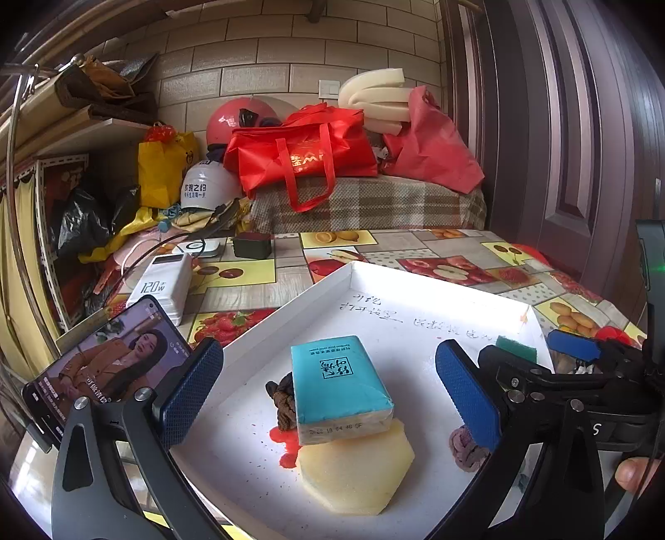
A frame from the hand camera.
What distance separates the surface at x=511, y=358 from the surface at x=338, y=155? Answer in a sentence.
I'd say 603 millimetres.
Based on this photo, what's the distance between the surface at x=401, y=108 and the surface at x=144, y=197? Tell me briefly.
Around 853 millimetres, point to point.
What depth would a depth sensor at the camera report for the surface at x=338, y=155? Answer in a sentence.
The surface at x=338, y=155 sits about 599 millimetres away.
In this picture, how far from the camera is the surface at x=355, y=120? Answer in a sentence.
Its depth is about 609 millimetres.
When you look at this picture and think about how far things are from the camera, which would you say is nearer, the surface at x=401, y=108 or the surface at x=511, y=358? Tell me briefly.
The surface at x=511, y=358, I think.
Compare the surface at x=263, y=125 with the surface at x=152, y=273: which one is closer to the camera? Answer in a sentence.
That's the surface at x=152, y=273.
